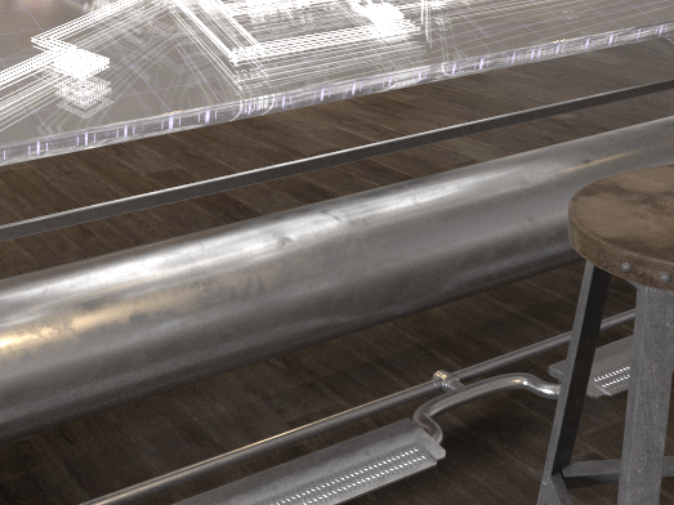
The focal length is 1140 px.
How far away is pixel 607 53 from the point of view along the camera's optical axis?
4.25m

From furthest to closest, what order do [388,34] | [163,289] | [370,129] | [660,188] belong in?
[370,129], [163,289], [388,34], [660,188]

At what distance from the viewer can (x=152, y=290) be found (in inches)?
58.2

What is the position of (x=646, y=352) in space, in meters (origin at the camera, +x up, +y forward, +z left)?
(-0.09, 1.05, -0.28)

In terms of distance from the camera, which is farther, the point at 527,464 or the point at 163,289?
the point at 527,464

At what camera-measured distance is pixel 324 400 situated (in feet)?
6.19

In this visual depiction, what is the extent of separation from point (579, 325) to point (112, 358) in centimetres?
57

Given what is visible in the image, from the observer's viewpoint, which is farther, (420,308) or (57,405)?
(420,308)

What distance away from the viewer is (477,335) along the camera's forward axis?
2.08m

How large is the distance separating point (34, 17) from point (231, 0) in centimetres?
24

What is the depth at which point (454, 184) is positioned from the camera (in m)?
1.74

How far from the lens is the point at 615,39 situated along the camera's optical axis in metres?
1.47

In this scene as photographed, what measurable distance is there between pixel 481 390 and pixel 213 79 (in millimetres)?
758

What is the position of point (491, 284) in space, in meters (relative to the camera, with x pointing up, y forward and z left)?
(-0.05, 1.78, -0.24)

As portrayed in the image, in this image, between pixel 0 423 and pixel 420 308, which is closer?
pixel 0 423

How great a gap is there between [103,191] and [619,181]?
1.96 metres

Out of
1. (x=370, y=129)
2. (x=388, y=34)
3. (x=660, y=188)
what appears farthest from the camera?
(x=370, y=129)

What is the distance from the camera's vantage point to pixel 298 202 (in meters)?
2.80

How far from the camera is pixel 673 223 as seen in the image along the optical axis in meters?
1.10

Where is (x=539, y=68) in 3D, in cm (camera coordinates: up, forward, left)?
(66, 405, -73)

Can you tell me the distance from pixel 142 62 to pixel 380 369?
89cm

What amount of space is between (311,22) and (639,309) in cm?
55

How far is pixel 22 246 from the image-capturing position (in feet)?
8.54
